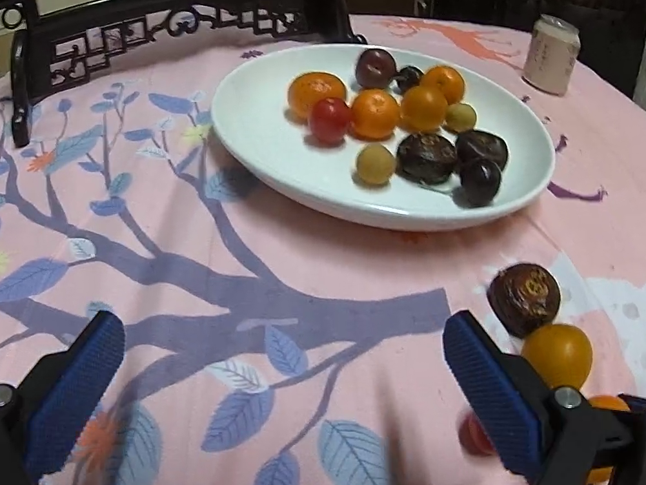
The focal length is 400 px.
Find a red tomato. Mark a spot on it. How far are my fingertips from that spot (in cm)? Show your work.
Where the fingertips would meet: at (281, 303), depth ≈ 13.1 cm
Red tomato: at (330, 117), depth ≈ 26.1 cm
Forward = object depth - fingertip depth = 26.1 - 13.1 = 13.0 cm
Right of the fingertips ≈ 3.3 cm
Down from the fingertips ≈ -9.0 cm
Total distance = √(forward² + right² + down²) = √(13.0² + 3.3² + (-9.0)²) = 16.2 cm
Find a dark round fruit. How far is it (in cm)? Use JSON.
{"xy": [377, 68], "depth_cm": 33.2}
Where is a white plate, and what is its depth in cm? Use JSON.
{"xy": [248, 109], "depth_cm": 29.8}
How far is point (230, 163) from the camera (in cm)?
26.5
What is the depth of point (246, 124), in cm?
28.4
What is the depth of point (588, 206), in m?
0.241
